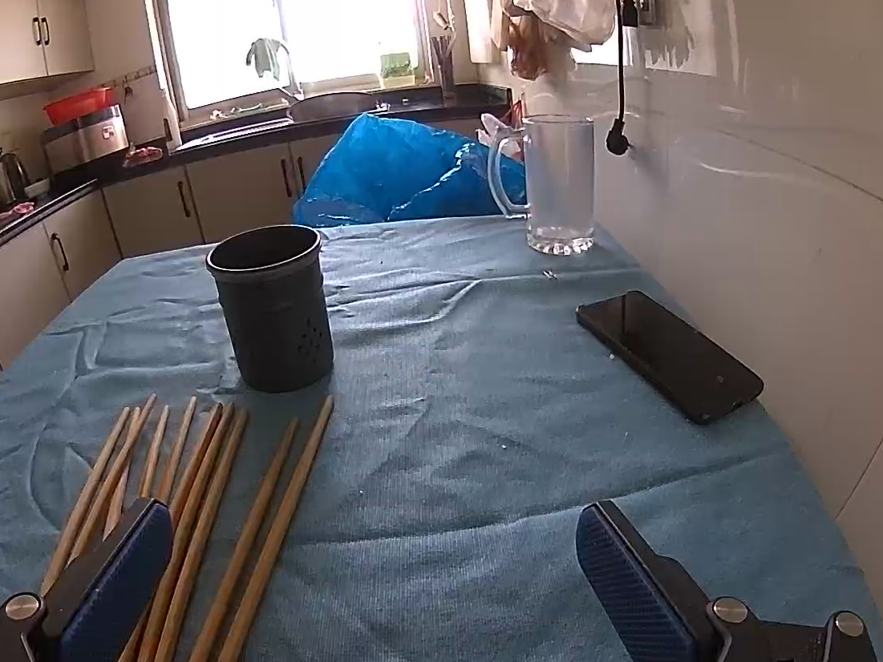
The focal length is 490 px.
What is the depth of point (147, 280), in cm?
60.3
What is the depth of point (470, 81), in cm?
170.8
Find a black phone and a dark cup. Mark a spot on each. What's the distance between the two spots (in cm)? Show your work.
Black phone: pixel (692, 372), depth ≈ 29.8 cm
Dark cup: pixel (269, 278), depth ≈ 30.2 cm
Difference across the image ≈ 29.8 cm
Depth difference = 30.2 - 29.8 = 0.4 cm
Straight-line distance = √(difference across the image² + depth difference²) = √(29.8² + 0.4²) = 29.8 cm
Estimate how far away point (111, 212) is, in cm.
156.2
